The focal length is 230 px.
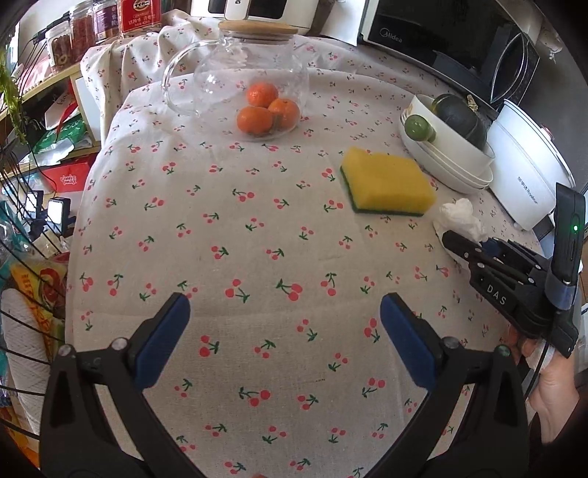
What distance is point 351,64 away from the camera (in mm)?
285

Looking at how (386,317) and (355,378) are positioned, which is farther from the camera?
(355,378)

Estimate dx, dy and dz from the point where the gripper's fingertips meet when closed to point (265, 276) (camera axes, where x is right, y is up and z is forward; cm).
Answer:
(-1.3, 0.4, 1.9)

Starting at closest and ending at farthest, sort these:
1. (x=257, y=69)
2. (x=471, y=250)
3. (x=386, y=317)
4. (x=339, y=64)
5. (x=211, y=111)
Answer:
(x=386, y=317)
(x=471, y=250)
(x=257, y=69)
(x=211, y=111)
(x=339, y=64)

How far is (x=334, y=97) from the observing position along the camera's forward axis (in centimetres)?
32.0

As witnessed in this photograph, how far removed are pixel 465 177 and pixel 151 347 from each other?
1.091ft

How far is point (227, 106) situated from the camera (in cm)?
22.4

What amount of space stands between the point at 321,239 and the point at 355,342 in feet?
0.27

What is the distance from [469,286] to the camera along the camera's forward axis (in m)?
0.17

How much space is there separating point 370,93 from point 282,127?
0.700ft

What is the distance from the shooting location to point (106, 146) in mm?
196

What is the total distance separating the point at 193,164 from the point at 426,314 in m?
0.25

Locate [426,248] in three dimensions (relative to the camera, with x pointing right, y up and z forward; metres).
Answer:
(0.138, -0.016, 0.189)

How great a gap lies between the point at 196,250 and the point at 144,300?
0.05 meters

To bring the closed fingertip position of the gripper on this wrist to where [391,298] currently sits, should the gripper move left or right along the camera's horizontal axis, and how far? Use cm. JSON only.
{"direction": "right", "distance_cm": 5.2}

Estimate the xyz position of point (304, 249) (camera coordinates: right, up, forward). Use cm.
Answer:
(1.5, -1.3, 16.6)

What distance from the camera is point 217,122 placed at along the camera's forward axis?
238 millimetres

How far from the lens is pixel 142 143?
0.20m

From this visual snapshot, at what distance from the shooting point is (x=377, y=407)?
108mm

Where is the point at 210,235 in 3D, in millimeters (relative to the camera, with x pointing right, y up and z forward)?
(-54, -3, 160)

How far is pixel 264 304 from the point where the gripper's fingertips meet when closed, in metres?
0.02

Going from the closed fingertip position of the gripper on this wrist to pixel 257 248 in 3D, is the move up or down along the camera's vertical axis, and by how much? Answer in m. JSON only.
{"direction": "up", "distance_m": 0.023}

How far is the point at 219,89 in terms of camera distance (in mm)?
193

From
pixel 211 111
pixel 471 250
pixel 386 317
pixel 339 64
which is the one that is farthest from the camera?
pixel 339 64

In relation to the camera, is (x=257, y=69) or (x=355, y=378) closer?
(x=355, y=378)

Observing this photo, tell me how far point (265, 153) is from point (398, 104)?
313 millimetres

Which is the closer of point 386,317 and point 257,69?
point 386,317
